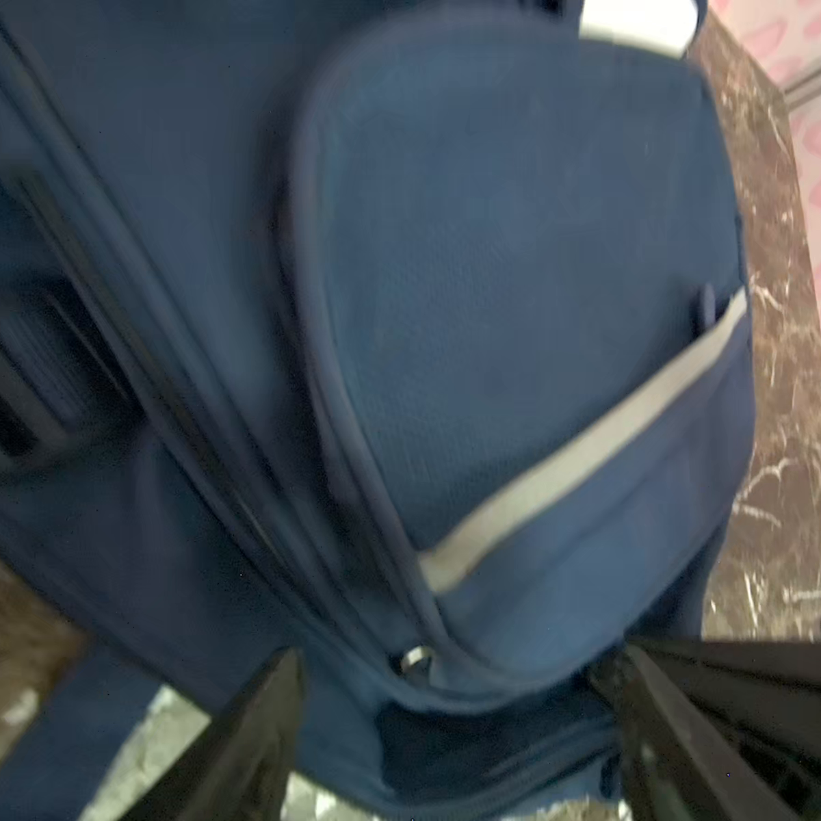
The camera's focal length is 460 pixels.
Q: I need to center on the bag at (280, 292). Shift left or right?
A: Left.
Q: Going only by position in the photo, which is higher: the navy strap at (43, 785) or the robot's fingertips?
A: The robot's fingertips.
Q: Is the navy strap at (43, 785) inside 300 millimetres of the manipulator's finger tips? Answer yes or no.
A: Yes.
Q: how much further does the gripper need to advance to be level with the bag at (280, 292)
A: 0.035 metres.
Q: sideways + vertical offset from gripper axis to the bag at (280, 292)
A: Left: 0.035 metres, then up: 0.065 metres.
